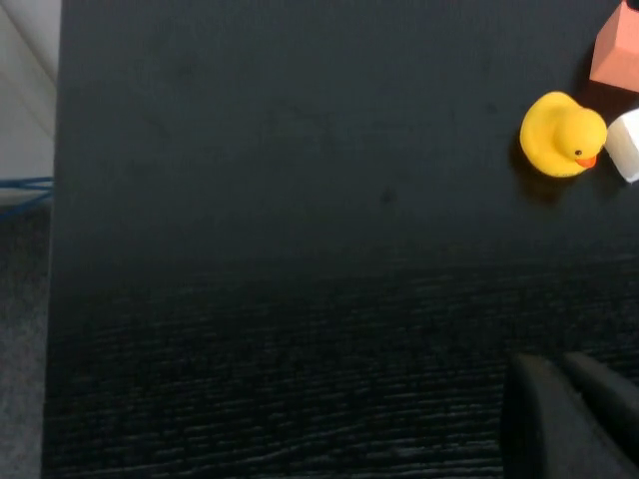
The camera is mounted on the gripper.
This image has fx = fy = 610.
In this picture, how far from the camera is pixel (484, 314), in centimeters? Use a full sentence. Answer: Along the camera's viewing axis, pixel (484, 314) is 37.9 centimeters out.
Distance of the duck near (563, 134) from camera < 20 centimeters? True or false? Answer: False
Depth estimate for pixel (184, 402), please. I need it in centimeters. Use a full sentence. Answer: From the viewpoint of this photo, pixel (184, 402) is 35.2 centimeters away.
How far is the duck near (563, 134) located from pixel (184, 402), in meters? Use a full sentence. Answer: The Euclidean distance from the duck near (563, 134) to pixel (184, 402) measures 0.287 meters.
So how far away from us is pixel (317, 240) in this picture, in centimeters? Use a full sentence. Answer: Looking through the camera, pixel (317, 240) is about 39.1 centimeters away.
